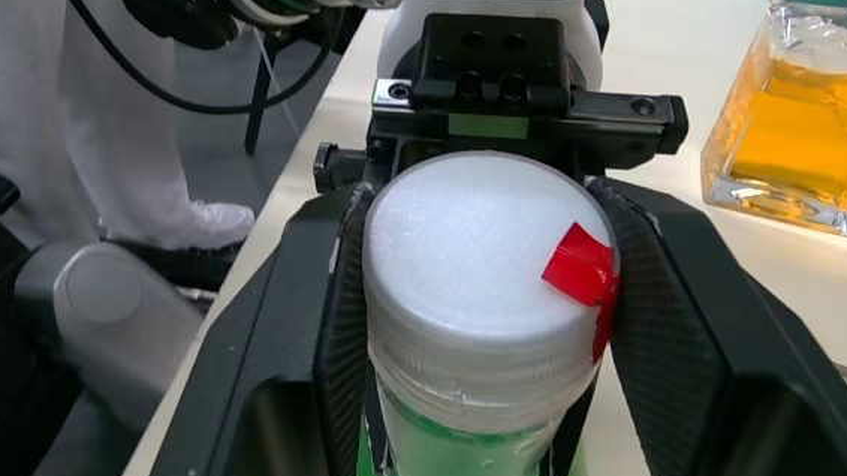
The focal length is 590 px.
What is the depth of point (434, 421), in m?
0.093
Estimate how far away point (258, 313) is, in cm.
6.4
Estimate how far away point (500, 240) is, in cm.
8.4
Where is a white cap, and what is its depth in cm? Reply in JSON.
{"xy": [476, 343], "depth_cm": 7.4}
